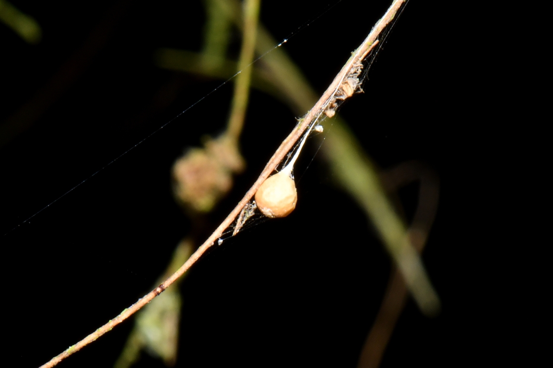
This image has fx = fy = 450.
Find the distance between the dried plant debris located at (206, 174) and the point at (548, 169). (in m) Approximately 0.052 m.
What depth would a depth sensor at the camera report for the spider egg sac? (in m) Approximately 0.035 m.
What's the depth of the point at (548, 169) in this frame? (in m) Approximately 0.070 m.
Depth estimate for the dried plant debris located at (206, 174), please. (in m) Approximately 0.055 m.
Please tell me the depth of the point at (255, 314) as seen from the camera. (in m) Approximately 0.074 m.
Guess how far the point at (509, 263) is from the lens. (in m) Approximately 0.075 m.
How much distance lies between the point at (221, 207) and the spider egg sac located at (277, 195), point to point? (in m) Approximately 0.025 m.
